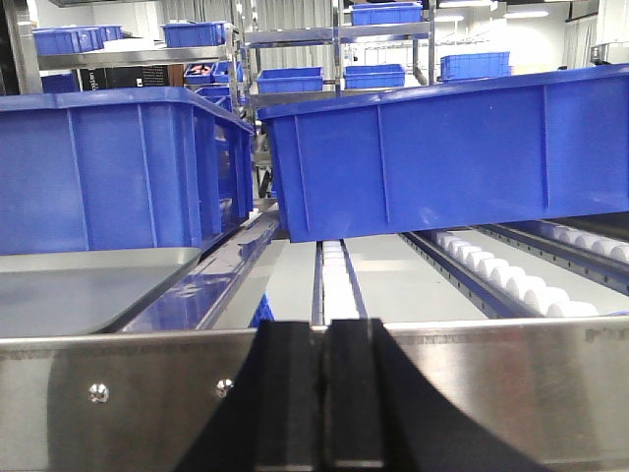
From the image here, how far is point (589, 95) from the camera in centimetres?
55.7

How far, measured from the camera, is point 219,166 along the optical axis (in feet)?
2.119

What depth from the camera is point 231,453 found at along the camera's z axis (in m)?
0.069

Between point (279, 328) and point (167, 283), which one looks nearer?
point (279, 328)

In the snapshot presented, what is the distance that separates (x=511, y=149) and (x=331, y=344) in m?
0.550

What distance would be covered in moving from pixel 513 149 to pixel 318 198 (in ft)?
0.793

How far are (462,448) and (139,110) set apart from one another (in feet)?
1.451

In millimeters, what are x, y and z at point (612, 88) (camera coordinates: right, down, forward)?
(340, -150, 553)

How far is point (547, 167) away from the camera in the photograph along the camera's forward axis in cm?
58.3

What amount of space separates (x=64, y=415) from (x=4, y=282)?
0.898ft

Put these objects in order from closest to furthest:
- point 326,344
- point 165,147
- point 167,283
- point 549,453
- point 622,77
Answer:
point 326,344 → point 549,453 → point 167,283 → point 165,147 → point 622,77

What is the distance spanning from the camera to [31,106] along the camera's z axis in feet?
1.441

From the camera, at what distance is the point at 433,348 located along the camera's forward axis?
210 millimetres

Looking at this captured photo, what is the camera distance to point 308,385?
85 mm

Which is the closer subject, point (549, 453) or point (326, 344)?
point (326, 344)

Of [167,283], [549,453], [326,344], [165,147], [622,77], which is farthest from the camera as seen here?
[622,77]

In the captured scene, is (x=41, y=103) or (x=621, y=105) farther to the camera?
(x=621, y=105)

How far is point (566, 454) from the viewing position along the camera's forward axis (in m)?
0.203

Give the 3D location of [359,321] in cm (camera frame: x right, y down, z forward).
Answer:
(1.0, 2.2, 10.7)

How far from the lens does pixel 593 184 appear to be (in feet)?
1.908

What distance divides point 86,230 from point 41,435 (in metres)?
0.299

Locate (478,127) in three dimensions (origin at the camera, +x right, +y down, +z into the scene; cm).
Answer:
(19.7, -11.1, 58.1)

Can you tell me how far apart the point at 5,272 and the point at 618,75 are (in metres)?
0.674
